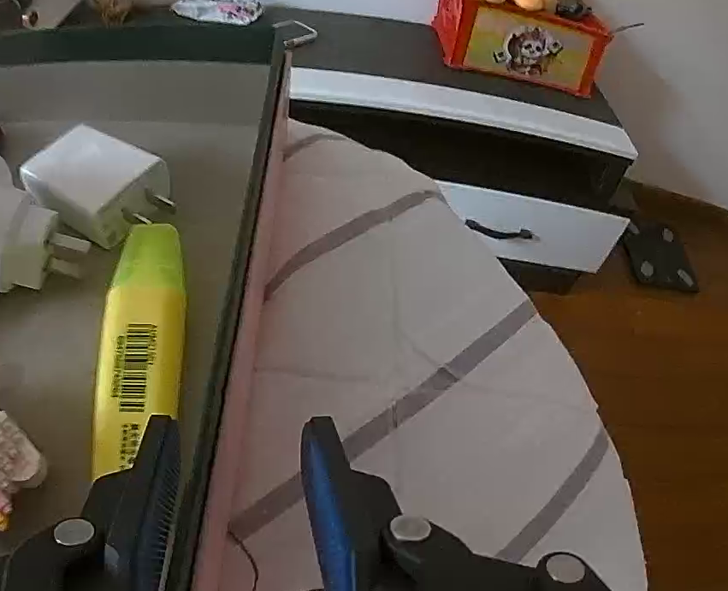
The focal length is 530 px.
(1) How far back from the lens is the spot at pixel x=1, y=149?
Solution: approximately 207 mm
(2) Is the camera closer to the spot at pixel x=245, y=251 than to the spot at pixel x=11, y=580?
Solution: no
(3) Depth-wise, the spot at pixel x=501, y=522 or the spot at pixel x=474, y=347: which comes first?
Solution: the spot at pixel x=501, y=522
(4) camera to the spot at pixel x=546, y=2 distance pls
Solution: approximately 860 mm
